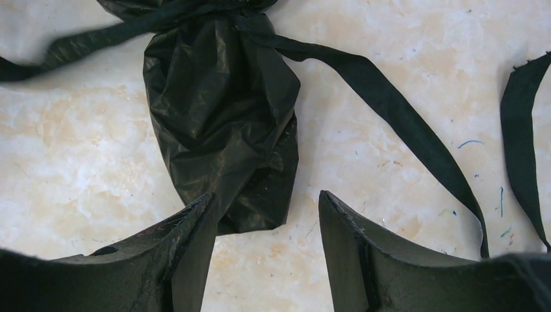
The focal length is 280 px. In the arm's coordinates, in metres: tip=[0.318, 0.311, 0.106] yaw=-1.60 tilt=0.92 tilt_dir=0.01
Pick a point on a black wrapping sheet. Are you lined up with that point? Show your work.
Black wrapping sheet: pixel (223, 84)
Where the gripper would land if it went straight down: (273, 189)
Offset right in the picture ≈ -0.035 m
Offset up in the picture ≈ 0.074 m
Picture right, in the arm's axes = (cos(yaw), sin(yaw)) = (cos(-1.60), sin(-1.60)) = (-0.029, -1.000)
Picture up, in the arm's axes = (-sin(yaw), cos(yaw)) = (1.000, -0.029)
Move = offset right × picture right + offset up × picture up = -0.035 × (-0.029, -1.000) + 0.074 × (1.000, -0.029) = (0.075, 0.033) m
New position = tip + move = (0.318, 0.311) + (0.075, 0.033) = (0.393, 0.344) m
Distance to move = √(0.075² + 0.033²) = 0.082 m
Lined up (within 0.02 m)? 0.082 ≥ 0.02, so no
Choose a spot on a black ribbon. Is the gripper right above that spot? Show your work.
Black ribbon: pixel (73, 47)
Where the gripper would land if it went straight down: (273, 189)
Offset right in the picture ≈ -0.145 m
Offset up in the picture ≈ 0.103 m
Picture right, in the arm's axes = (cos(yaw), sin(yaw)) = (cos(-1.60), sin(-1.60)) = (-0.029, -1.000)
Picture up, in the arm's axes = (-sin(yaw), cos(yaw)) = (1.000, -0.029)
Move = offset right × picture right + offset up × picture up = -0.145 × (-0.029, -1.000) + 0.103 × (1.000, -0.029) = (0.107, 0.142) m
New position = tip + move = (0.318, 0.311) + (0.107, 0.142) = (0.425, 0.453) m
Distance to move = √(0.107² + 0.142²) = 0.178 m
Lined up (within 0.02 m)? 0.178 ≥ 0.02, so no
